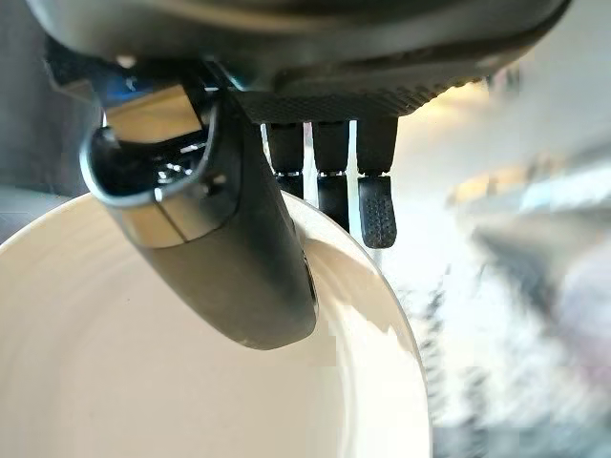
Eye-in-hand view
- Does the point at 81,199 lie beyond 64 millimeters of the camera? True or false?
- True.
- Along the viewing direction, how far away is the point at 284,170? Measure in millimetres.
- Around 131 millimeters.
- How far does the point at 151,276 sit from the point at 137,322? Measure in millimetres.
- Around 22 millimeters.
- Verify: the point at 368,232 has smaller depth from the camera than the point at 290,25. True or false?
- False.
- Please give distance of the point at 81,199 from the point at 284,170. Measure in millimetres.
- Around 81 millimeters.
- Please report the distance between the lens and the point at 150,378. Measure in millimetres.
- Around 130 millimeters.
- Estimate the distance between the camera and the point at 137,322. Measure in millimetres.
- Around 131 millimeters.
